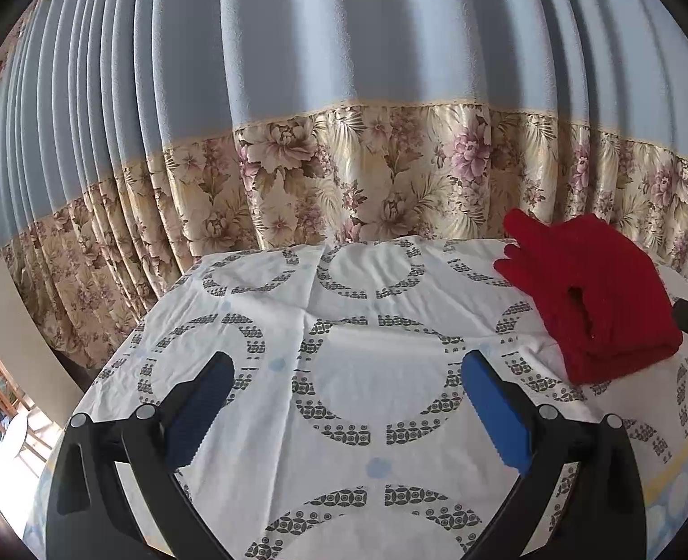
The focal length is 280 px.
How far from the camera would you say point (154, 146) is, in inches? Just the number.

20.5

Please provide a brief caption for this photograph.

Gripper facing a covered surface by curtains

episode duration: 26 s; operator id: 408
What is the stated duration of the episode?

26 s

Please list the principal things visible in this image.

Curtains, patterned sheet, red cloth, gripper fingers

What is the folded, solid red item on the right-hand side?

A red cloth

